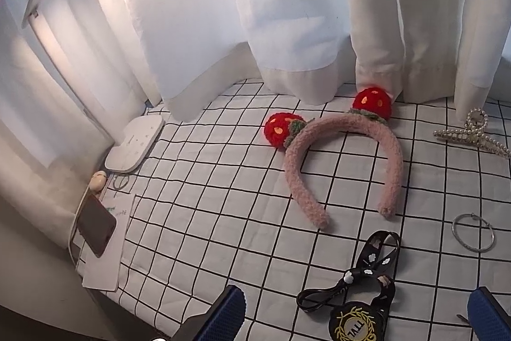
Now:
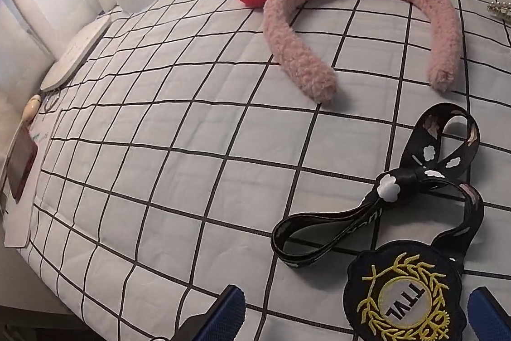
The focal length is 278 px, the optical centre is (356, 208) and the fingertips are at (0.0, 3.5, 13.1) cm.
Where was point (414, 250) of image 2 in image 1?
[360, 305]
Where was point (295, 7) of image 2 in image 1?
[303, 154]
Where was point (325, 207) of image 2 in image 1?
[320, 285]
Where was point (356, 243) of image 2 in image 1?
[336, 301]
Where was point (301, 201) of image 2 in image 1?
[310, 281]
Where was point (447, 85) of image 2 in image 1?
[388, 214]
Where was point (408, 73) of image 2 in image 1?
[368, 205]
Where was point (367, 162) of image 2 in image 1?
[342, 262]
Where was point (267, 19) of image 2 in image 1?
[287, 173]
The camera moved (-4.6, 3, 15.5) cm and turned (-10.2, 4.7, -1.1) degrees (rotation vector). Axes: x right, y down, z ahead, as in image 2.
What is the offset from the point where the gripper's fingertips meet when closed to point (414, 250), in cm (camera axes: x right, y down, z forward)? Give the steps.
Same point in image 1: (360, 305)
Lens distortion: small
Without the rotation = (360, 305) rotated by (10.2, -4.7, 1.1) degrees = (336, 252)
Shift in x = 336 - 414 = -78 px
Pixels from centre = 336 - 356 = -20 px
Depth = (focal length * move right - pixels from centre * move ahead) / shift = (278 * (-4.6) - (-20) * 15.5) / (-78) = (-1278.8 - (-310)) / (-78) = -968.8 / (-78) = 12.4 cm
Right of the camera = (x - centre x) * depth / focal length = (414 - 356) * 12.4 / 278 = 2.6 cm
Down from the camera = (y - centre y) * depth / focal length = (250 - 208) * 12.4 / 278 = 1.9 cm
From the fingertips = (right, down, depth) - fingertips = (2.6, 1.9, 12.4) - (0.0, 3.5, 13.1) = (2.6, -1.6, -0.7) cm
Would closing now pinch that exact spot? maybe
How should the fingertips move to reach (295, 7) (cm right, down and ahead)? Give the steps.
Same point in image 1: (303, 154)
Lens distortion: too large to triangulate
Depth by eye ~ 18.6 cm
Right of the camera ~ -5.1 cm
Down from the camera ~ -16.9 cm
From the fingertips = (right, down, depth) - fingertips = (-5.1, -16.9, 18.6) - (0.0, 3.5, 13.1) = (-5.1, -20.4, 5.5) cm
Would closing now pinch that exact spot? no
